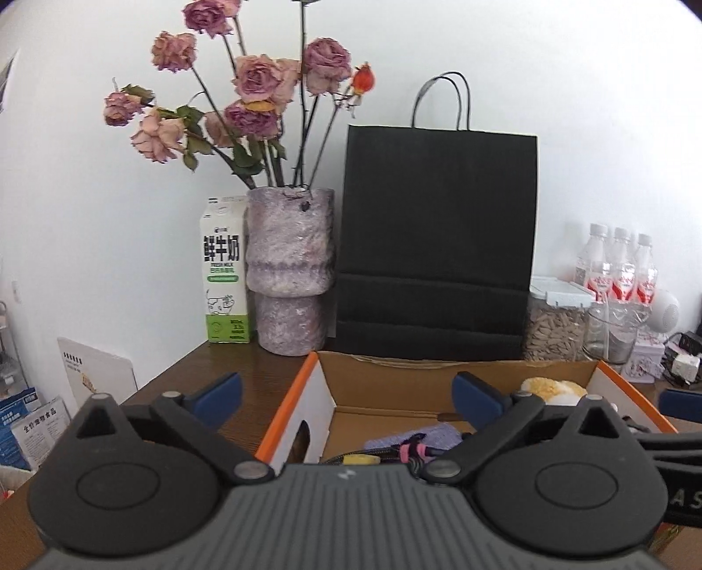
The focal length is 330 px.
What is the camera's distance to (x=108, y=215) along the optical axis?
61.4 cm

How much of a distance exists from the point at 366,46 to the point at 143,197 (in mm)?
537

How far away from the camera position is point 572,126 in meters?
0.408

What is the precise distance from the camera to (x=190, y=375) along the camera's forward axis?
1.314 feet

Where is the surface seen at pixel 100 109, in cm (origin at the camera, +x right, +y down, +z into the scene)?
(-63.3, -47.1, 55.2)

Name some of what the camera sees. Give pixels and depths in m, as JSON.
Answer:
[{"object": "black paper bag", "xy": [439, 237], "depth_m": 0.397}, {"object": "purple cloth", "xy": [443, 436], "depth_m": 0.282}, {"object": "milk carton", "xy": [224, 272], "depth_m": 0.478}, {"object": "open cardboard box", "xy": [439, 377], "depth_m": 0.315}]

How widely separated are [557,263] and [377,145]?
357 mm

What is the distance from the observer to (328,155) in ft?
1.628

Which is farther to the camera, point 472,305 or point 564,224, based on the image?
point 564,224

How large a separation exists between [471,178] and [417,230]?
0.320ft

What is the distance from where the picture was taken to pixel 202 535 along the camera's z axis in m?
0.038

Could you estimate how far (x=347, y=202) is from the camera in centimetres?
41.1

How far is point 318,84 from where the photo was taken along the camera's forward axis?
318 millimetres

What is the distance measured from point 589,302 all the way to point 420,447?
32.8cm

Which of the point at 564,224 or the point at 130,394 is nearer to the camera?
the point at 564,224

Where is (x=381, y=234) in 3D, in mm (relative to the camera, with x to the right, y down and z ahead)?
(42, -76, 413)

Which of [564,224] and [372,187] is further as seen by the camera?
[564,224]

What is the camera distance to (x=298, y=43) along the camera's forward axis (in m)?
0.455
